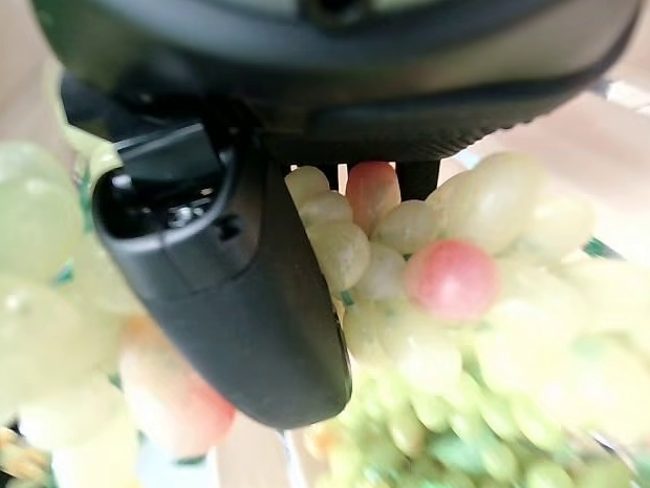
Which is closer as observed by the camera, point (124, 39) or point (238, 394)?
point (124, 39)

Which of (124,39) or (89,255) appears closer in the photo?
(124,39)

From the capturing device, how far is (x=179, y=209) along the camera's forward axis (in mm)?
51

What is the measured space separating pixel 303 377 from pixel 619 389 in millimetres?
84

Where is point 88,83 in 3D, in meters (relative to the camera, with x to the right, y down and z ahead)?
(-0.035, -0.023, 0.047)

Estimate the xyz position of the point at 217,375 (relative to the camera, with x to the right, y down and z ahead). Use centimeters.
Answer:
(-2.3, 2.8, 6.6)

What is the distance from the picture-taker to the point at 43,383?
7.5 cm

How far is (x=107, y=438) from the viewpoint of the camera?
88 millimetres

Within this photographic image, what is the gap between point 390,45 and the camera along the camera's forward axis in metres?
0.04

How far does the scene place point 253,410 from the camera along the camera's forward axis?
0.07m

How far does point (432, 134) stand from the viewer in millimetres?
71

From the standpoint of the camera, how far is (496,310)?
83 mm

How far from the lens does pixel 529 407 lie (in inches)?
4.07

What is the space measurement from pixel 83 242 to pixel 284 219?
0.06m

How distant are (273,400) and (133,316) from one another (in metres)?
0.05

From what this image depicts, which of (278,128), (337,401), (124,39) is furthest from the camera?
(337,401)

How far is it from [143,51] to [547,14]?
5.2cm

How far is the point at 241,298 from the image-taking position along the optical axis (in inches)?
2.17

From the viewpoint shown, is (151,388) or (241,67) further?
(151,388)

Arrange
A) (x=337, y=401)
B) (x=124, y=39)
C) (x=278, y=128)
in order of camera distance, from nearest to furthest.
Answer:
(x=124, y=39)
(x=278, y=128)
(x=337, y=401)

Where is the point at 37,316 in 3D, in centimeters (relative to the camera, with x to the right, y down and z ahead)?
(-6.8, 1.7, 7.3)

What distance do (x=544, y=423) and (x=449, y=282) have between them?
0.08 m

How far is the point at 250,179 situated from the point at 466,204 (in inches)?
2.38
